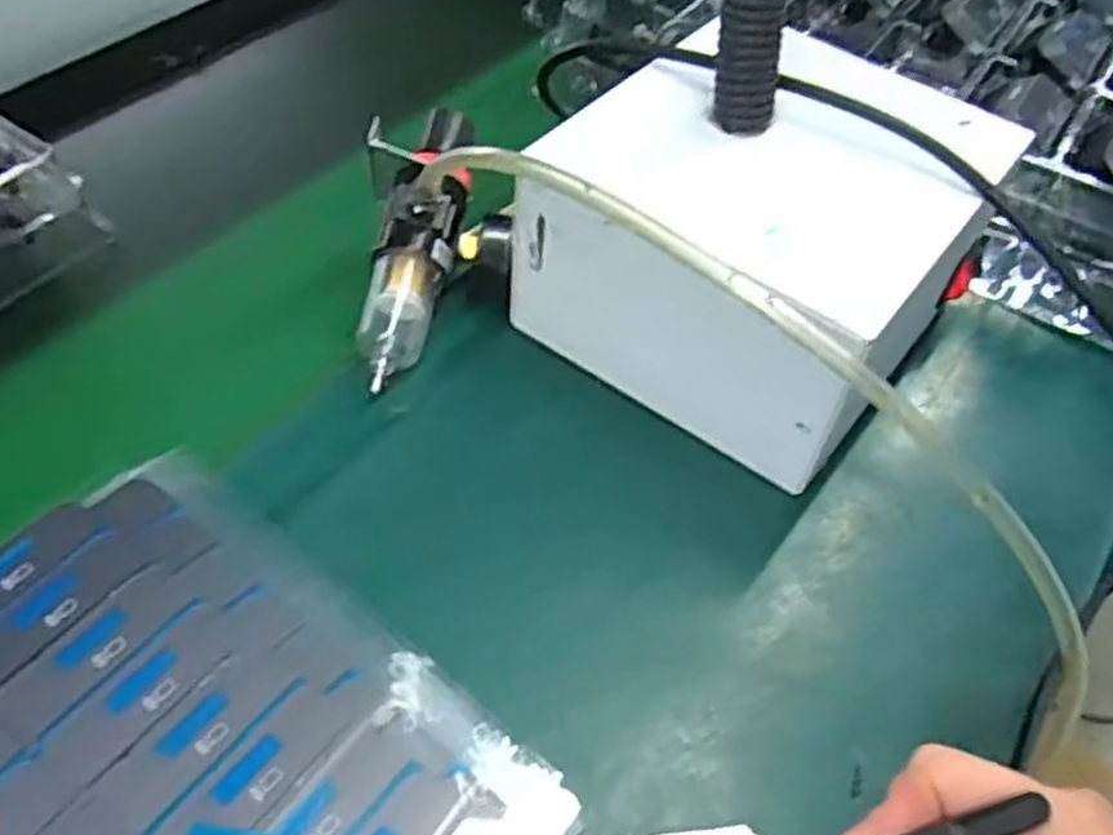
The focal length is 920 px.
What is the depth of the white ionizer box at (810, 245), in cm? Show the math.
Edges: (526, 146), (897, 368)
Actual span ≈ 21.2 cm
Span in pixels = √((897 − 526)² + (368 − 146)²) = 432 px
Depth = focal length × actual span ÷ span in pixels = 920 × 21.2 ÷ 432 = 45.1 cm
